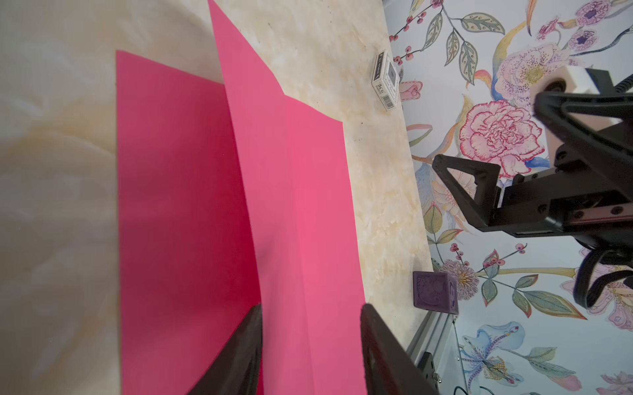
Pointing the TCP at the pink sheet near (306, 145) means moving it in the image up.
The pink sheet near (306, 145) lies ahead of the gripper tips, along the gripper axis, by 16.5 centimeters.
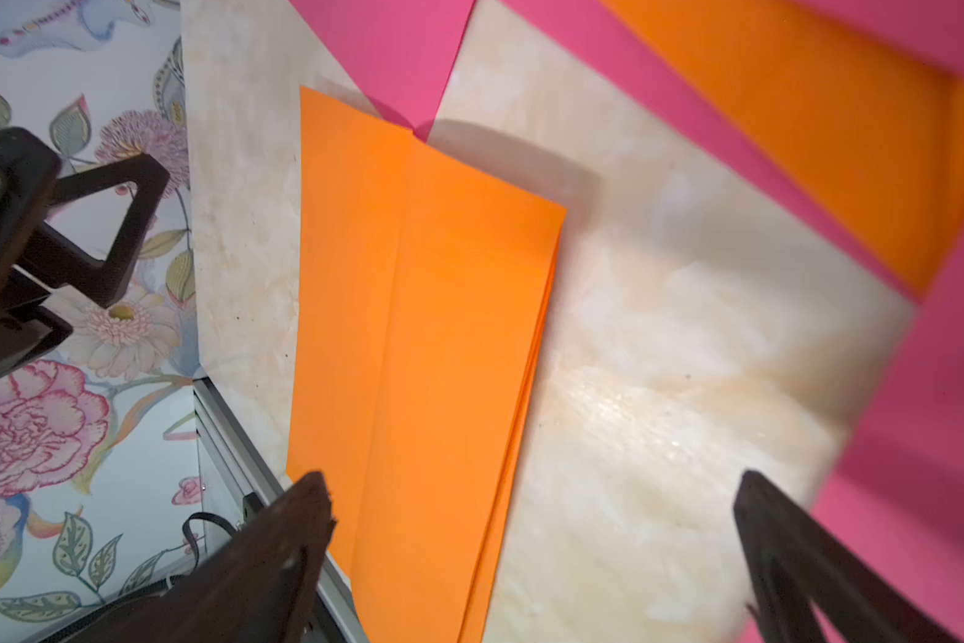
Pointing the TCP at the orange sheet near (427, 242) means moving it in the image up.
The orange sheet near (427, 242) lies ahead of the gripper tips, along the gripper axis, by 10.9 centimeters.
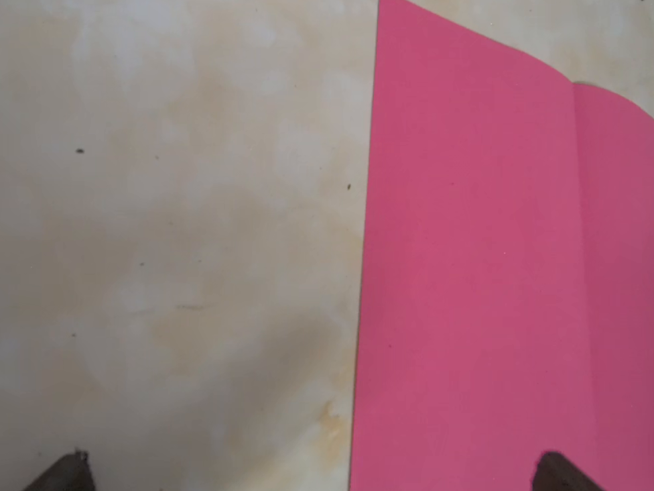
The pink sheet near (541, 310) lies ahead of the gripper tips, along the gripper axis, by 7.6 centimeters.
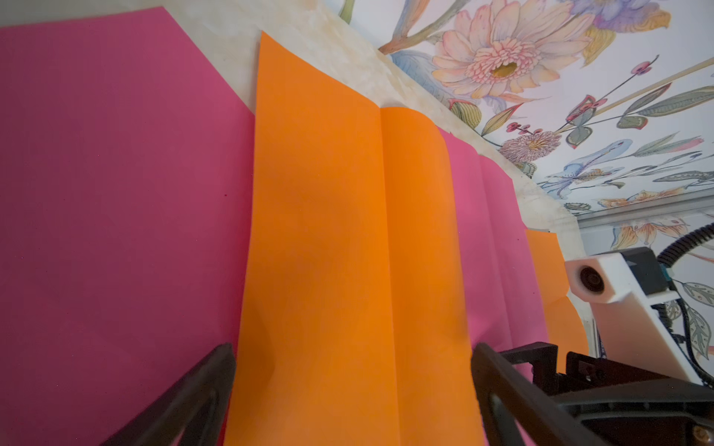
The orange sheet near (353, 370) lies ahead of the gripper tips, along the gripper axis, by 2.3 centimeters.
